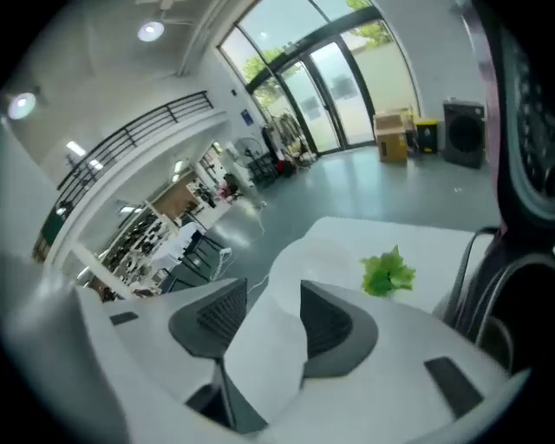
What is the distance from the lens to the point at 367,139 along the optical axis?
7.333 feet

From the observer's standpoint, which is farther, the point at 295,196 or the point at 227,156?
the point at 227,156

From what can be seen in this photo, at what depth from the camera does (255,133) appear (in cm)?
335.8

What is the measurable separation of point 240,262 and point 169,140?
324.4cm

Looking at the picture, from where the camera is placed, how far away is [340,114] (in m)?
2.178

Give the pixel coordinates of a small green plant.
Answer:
[387, 270]

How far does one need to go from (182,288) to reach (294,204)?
97.85 inches

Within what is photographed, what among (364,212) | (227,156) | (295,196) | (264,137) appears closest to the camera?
(364,212)

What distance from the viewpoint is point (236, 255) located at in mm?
1869

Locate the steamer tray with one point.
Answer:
[316, 256]

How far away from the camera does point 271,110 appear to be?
112.89 inches

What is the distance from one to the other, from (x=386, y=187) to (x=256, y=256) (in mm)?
1905

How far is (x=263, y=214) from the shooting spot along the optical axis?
243.8 cm

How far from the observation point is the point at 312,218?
1660 mm

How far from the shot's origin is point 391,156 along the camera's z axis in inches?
63.11

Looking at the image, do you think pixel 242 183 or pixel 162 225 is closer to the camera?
pixel 162 225

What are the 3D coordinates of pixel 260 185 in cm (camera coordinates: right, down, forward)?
(-47.6, -103.3, 401.2)

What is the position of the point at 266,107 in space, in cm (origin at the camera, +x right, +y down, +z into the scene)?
(-24.1, -294.4, 284.6)

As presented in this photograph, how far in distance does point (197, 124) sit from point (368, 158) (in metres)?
4.127
